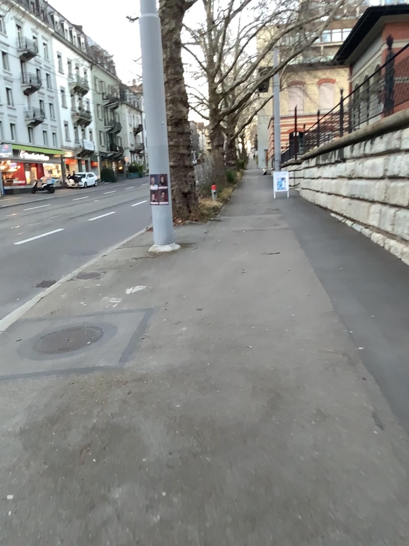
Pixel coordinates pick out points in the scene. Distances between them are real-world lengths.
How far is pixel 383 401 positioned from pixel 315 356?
2.65 ft

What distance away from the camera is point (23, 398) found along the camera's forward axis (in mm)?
3402

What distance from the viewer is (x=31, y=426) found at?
2988 millimetres

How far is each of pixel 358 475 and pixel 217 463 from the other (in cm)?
72

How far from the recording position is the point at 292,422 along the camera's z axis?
276 cm

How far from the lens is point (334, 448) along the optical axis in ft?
8.15

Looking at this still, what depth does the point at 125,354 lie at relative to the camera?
13.2 ft

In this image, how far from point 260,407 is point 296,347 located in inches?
40.1

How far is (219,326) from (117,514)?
2.49 meters

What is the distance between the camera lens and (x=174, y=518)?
2074 mm

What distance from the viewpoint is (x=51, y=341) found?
4516 millimetres

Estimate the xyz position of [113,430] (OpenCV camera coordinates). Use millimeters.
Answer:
(-573, 1034, 2848)

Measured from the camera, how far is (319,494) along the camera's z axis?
2148 mm

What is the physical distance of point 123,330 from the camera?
4.59 metres

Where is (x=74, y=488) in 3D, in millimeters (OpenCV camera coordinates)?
(-672, 1151, 2346)

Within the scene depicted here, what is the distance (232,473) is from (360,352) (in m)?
1.78

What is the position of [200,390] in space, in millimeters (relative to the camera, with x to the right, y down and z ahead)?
(-24, 894, 3270)
